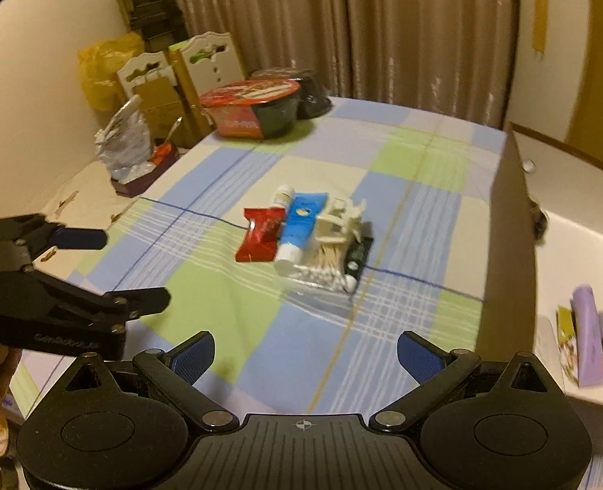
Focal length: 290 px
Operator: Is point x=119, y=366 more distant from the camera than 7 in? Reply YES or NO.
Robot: NO
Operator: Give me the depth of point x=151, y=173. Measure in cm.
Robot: 98.2 cm
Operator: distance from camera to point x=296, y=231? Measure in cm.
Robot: 32.6 cm
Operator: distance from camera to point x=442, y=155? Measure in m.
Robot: 0.444 m
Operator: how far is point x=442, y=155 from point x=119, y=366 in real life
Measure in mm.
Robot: 510 mm
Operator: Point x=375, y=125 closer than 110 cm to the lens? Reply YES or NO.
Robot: YES
